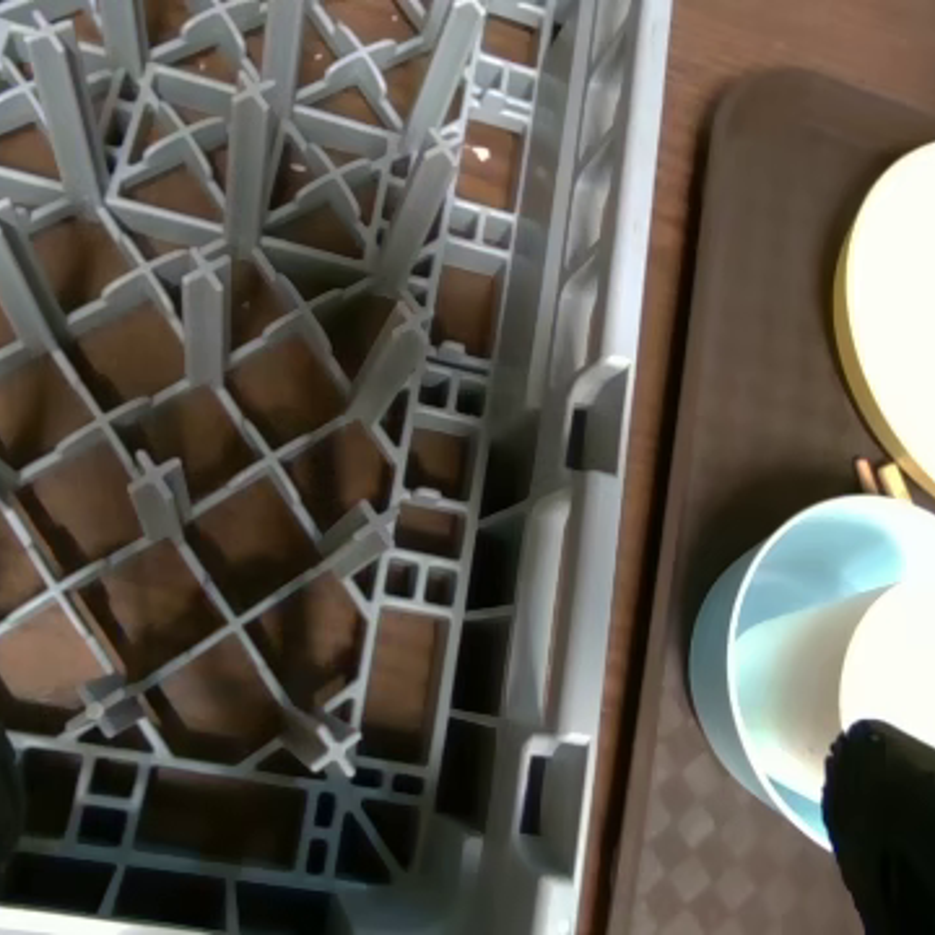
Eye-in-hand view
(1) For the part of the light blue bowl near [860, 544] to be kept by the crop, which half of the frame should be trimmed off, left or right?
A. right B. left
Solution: B.
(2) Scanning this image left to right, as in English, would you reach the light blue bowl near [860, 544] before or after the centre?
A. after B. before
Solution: A.
